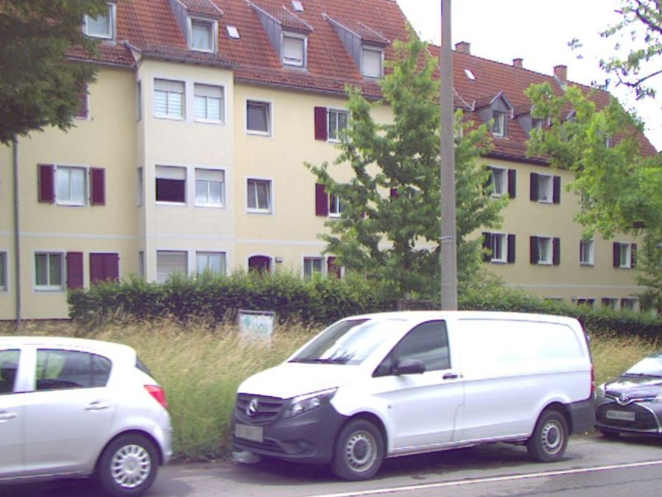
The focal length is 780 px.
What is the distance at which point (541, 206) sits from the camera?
39.7 m

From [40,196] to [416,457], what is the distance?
2003cm

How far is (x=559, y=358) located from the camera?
10.6 meters

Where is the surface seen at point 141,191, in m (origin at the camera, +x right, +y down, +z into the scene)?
(-6.60, -1.92, 26.84)

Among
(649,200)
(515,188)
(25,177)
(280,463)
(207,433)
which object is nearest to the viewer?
(280,463)

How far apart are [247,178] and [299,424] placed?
85.2ft

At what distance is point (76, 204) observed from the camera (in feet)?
87.4

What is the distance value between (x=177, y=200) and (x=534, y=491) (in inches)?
842

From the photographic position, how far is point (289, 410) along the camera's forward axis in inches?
326

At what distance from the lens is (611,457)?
10.2 meters

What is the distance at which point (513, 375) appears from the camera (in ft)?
32.8

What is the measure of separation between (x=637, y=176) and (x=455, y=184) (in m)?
8.49

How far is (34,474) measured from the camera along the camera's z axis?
6.62 metres

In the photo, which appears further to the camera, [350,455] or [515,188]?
[515,188]

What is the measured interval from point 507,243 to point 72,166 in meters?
20.5

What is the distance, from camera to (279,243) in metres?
30.7

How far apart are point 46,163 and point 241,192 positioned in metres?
7.43

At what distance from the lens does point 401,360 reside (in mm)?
8712

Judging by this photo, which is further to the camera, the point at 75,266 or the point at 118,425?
the point at 75,266

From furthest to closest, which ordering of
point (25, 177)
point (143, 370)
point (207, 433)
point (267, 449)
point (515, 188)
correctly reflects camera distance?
point (515, 188) > point (25, 177) > point (207, 433) > point (267, 449) > point (143, 370)

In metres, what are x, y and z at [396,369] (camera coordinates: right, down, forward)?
(0.74, 1.34, 8.94)

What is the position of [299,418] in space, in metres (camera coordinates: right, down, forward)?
(-0.35, 1.75, 8.22)
